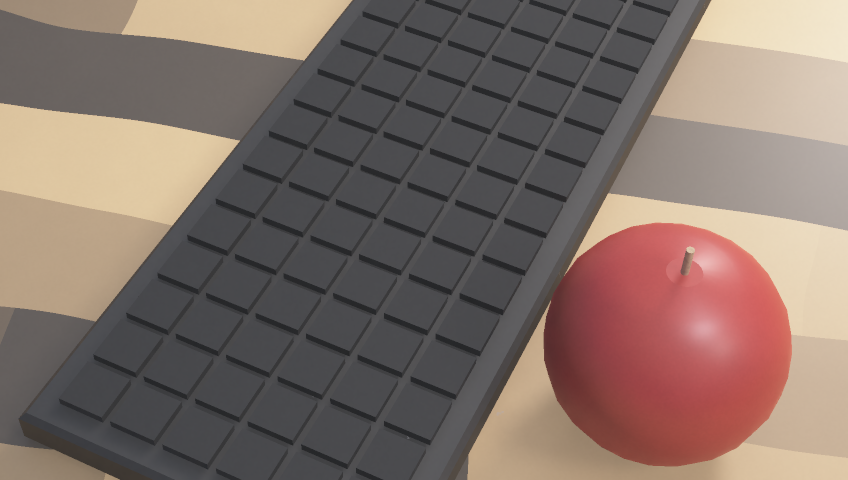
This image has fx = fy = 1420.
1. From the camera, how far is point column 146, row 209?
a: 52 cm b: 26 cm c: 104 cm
a
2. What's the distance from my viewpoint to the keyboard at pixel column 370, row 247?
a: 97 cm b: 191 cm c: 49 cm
c
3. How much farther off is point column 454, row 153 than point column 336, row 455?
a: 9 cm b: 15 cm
a
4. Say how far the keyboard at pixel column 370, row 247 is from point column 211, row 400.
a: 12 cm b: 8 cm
b
